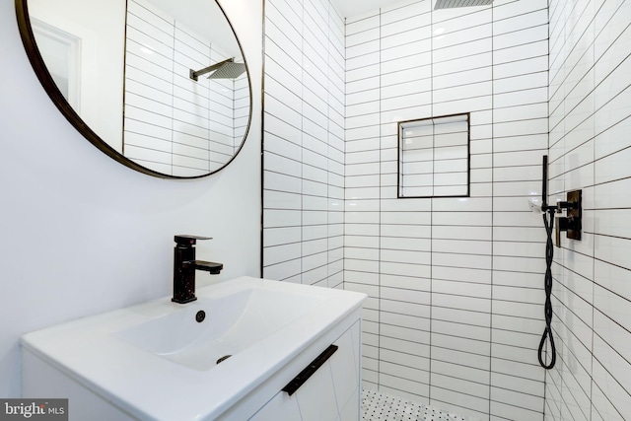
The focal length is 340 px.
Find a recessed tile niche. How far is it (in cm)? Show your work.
Pixel: (434, 157)
Edges: (425, 196), (445, 115)
Apparent size = √((445 - 425)² + (196 - 115)²) = 83 px
Actual size ≈ 41.3 cm
Distance = focal length · actual size / apparent size = 340 · 41.3 / 83 = 169.2 cm
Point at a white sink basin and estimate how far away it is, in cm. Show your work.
Pixel: (219, 325)
Edges: (114, 335), (323, 298)
Apparent size = √((323 - 114)² + (335 - 298)²) = 212 px
Actual size ≈ 54.6 cm
Distance = focal length · actual size / apparent size = 340 · 54.6 / 212 = 87.6 cm
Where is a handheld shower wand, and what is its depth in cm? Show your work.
Pixel: (548, 267)
Edges: (546, 155), (548, 368)
Apparent size = √((548 - 546)² + (368 - 155)²) = 213 px
Actual size ≈ 74.9 cm
Distance = focal length · actual size / apparent size = 340 · 74.9 / 213 = 119.6 cm
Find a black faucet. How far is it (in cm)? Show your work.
Pixel: (188, 268)
Edges: (183, 303), (192, 236)
Apparent size = √((192 - 183)² + (303 - 236)²) = 68 px
Actual size ≈ 16.6 cm
Distance = focal length · actual size / apparent size = 340 · 16.6 / 68 = 83.0 cm
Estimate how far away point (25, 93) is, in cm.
65.9
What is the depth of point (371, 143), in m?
1.788
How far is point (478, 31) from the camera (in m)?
1.537
